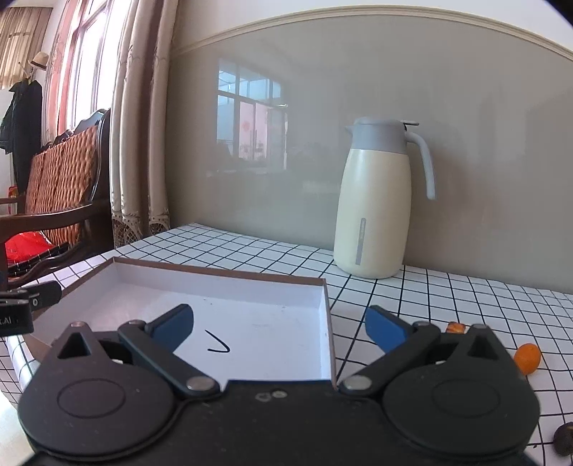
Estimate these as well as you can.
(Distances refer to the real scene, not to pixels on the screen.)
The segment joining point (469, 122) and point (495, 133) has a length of 60 millimeters.
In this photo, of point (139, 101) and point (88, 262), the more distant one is point (139, 101).
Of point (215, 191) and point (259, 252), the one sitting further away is point (215, 191).
